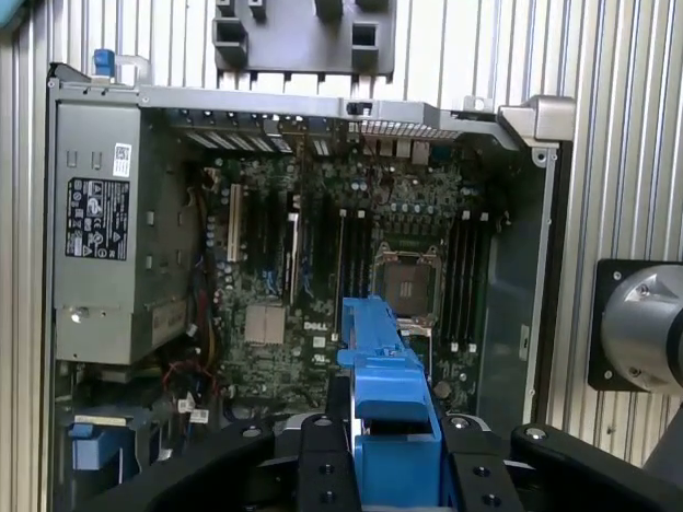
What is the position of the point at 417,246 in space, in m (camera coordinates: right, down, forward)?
(0.088, -0.011, 0.500)

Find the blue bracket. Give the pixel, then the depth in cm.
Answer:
[383,414], 11.4 cm

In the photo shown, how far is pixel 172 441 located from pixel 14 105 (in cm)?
43.3

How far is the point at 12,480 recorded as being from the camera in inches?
21.18

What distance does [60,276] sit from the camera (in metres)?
0.353

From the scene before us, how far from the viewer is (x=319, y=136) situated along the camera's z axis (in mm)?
388

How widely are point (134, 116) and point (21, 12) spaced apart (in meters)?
0.297

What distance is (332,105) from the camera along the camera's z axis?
34.1 cm

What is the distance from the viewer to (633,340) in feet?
1.574

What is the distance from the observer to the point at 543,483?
10.8cm

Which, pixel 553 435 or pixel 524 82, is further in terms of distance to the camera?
pixel 524 82

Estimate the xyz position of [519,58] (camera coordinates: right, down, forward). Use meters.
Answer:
(0.211, -0.235, 0.513)

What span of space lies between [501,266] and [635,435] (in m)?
0.302

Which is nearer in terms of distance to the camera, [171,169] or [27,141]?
[171,169]

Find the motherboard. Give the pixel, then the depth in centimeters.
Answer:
[321,278], 50.2 centimeters

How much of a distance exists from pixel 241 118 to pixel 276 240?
16.4 cm

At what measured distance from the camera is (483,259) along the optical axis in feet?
1.643

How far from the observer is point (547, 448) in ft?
0.344

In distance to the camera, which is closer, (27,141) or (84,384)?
(84,384)
